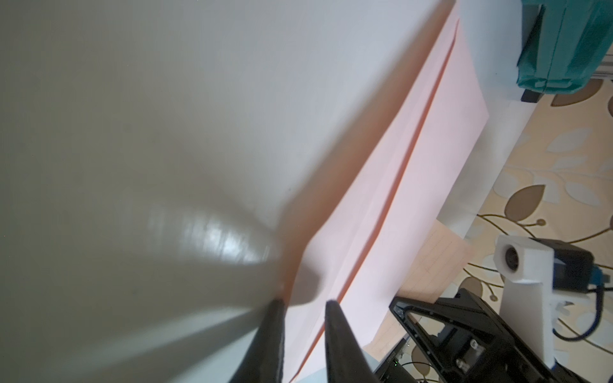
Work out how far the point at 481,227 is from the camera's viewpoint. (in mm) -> Depth: 651 mm.
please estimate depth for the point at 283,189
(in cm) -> Around 7.0 cm.
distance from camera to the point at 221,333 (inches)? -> Somewhere near 3.1 in.
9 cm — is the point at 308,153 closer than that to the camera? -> Yes
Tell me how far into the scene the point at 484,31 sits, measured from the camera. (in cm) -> I'd say 12.1 cm.
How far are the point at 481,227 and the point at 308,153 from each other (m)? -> I'd say 0.800 m.
